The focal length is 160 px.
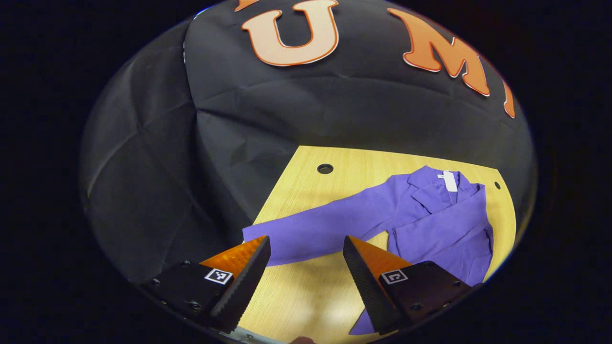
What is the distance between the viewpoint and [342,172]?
20.85 inches

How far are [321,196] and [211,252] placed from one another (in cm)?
68.1

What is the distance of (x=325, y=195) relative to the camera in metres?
0.460

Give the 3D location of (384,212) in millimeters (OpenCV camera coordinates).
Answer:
(225, 115, 381)

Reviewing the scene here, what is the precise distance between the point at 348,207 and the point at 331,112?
36.8cm

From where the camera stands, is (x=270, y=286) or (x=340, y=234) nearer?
(x=270, y=286)

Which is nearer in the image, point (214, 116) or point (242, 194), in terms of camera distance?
point (214, 116)

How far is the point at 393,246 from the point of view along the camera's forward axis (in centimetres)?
29.0

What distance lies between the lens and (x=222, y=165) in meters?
0.684

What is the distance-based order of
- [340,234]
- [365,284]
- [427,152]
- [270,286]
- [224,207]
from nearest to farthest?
[365,284]
[270,286]
[340,234]
[427,152]
[224,207]

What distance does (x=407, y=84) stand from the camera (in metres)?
0.303

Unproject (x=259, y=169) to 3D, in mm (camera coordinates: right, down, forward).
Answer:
(-236, -43, 775)

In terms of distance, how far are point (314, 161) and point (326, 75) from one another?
1.190ft

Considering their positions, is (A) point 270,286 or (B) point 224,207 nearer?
(A) point 270,286

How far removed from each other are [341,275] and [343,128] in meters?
0.537

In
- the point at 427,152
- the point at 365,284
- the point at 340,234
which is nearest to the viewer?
the point at 365,284

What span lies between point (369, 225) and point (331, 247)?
0.123 meters

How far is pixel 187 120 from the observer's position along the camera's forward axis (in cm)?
47.0

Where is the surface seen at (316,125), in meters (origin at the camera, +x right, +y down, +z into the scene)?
(0.046, -0.224, 0.564)

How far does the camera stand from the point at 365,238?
32.0 centimetres

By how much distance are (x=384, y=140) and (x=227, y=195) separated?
823 mm

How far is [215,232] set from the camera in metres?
0.672

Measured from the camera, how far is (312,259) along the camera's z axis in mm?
306
